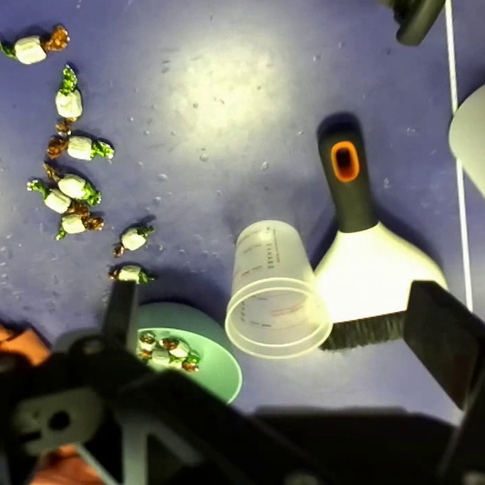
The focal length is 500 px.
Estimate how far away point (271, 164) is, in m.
0.46
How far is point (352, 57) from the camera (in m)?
0.40
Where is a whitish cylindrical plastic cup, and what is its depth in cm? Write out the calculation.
Location: (278, 326)
Endpoints: (244, 230), (289, 357)
Size in the image = √((289 − 244)² + (357 − 230)²) = 135 px
True size ≈ 13.1 cm
Distance = focal length × true size ÷ size in the image = 500 × 13.1 ÷ 135 = 48.5 cm
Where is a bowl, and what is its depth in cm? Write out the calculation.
Location: (170, 319)
Endpoints: (151, 303), (241, 386)
Size in the image = √((241 − 151)² + (386 − 303)²) = 122 px
True size ≈ 13.9 cm
Distance = focal length × true size ÷ size in the image = 500 × 13.9 ÷ 122 = 57.0 cm
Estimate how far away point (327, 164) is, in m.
0.44
